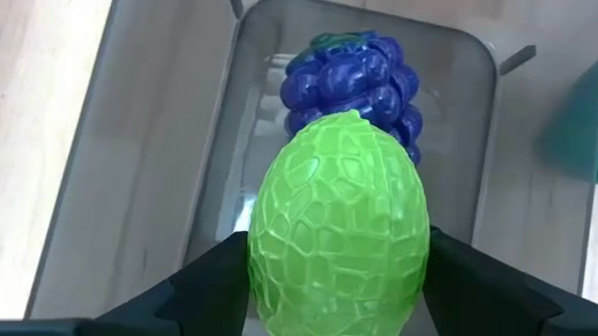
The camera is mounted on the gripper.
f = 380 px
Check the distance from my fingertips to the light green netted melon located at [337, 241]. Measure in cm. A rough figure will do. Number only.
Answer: 3
